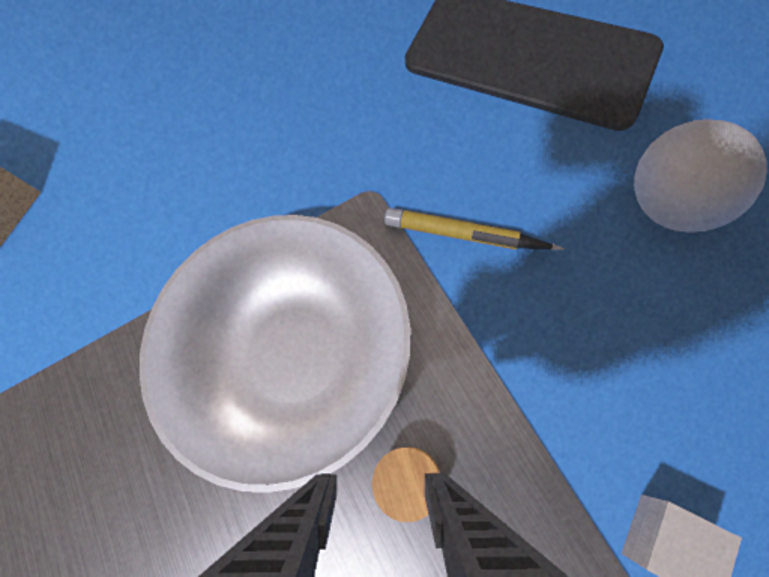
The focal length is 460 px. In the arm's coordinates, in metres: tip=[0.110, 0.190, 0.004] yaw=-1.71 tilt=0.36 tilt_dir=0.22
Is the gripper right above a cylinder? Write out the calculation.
Cylinder: pixel (403, 484)
Spot straight below the gripper: (401, 470)
Gap right in the image ≈ 0.001 m
Gap up in the image ≈ -0.006 m
Image right, in the arm's axes = (cos(yaw), sin(yaw)) = (cos(-1.71), sin(-1.71)) = (-0.139, -0.990)
Image up, in the arm's axes = (-sin(yaw), cos(yaw)) = (0.990, -0.139)
Move = gap right × image right + gap up × image up = 0.001 × (-0.139, -0.990) + (-0.006) × (0.990, -0.139) = (-0.006, 0.000) m
New position = tip + move = (0.110, 0.190) + (-0.006, 0.000) = (0.104, 0.190) m
Length of the move = √((-0.006)² + 0.000²) = 0.006 m
Lined up (within 0.02 m)? 0.006 < 0.02, so yes
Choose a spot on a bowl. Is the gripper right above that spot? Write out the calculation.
Bowl: pixel (275, 353)
Spot straight below the gripper: (401, 470)
Gap right in the image ≈ -0.072 m
Gap up in the image ≈ 0.061 m
Image right, in the arm's axes = (cos(yaw), sin(yaw)) = (cos(-1.71), sin(-1.71)) = (-0.139, -0.990)
Image up, in the arm's axes = (-sin(yaw), cos(yaw)) = (0.990, -0.139)
Move = gap right × image right + gap up × image up = -0.072 × (-0.139, -0.990) + 0.061 × (0.990, -0.139) = (0.070, 0.063) m
New position = tip + move = (0.110, 0.190) + (0.070, 0.063) = (0.180, 0.253) m
Length of the move = √(0.070² + 0.063²) = 0.094 m
Lined up (within 0.02 m)? 0.094 ≥ 0.02, so no
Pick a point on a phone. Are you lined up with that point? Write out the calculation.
Phone: pixel (538, 59)
Spot straight below the gripper: (401, 470)
Gap right in the image ≈ 0.093 m
Gap up in the image ≈ 0.249 m
Image right, in the arm's axes = (cos(yaw), sin(yaw)) = (cos(-1.71), sin(-1.71)) = (-0.139, -0.990)
Image up, in the arm's axes = (-sin(yaw), cos(yaw)) = (0.990, -0.139)
Move = gap right × image right + gap up × image up = 0.093 × (-0.139, -0.990) + 0.249 × (0.990, -0.139) = (0.234, -0.127) m
New position = tip + move = (0.110, 0.190) + (0.234, -0.127) = (0.344, 0.063) m
Length of the move = √(0.234² + (-0.127)²) = 0.266 m
Lined up (within 0.02 m)? 0.266 ≥ 0.02, so no
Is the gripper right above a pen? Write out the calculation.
Pen: pixel (464, 230)
Spot straight below the gripper: (401, 470)
Gap right in the image ≈ 0.038 m
Gap up in the image ≈ 0.127 m
Image right, in the arm's axes = (cos(yaw), sin(yaw)) = (cos(-1.71), sin(-1.71)) = (-0.139, -0.990)
Image up, in the arm's axes = (-sin(yaw), cos(yaw)) = (0.990, -0.139)
Move = gap right × image right + gap up × image up = 0.038 × (-0.139, -0.990) + 0.127 × (0.990, -0.139) = (0.120, -0.055) m
New position = tip + move = (0.110, 0.190) + (0.120, -0.055) = (0.230, 0.135) m
Length of the move = √(0.120² + (-0.055)²) = 0.132 m
Lined up (within 0.02 m)? 0.132 ≥ 0.02, so no
